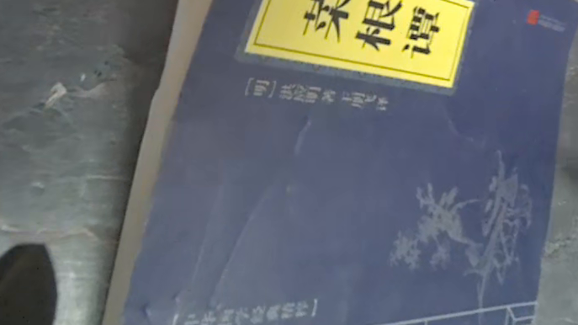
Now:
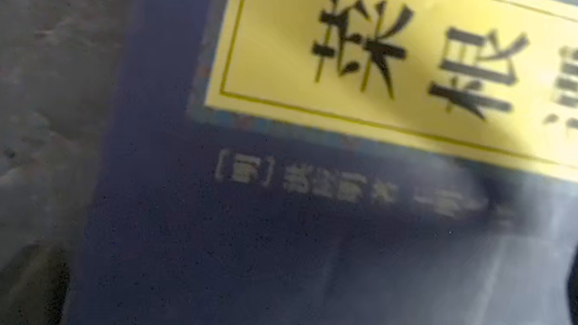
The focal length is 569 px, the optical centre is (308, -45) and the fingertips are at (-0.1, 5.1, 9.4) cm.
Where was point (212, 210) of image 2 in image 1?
[240, 112]
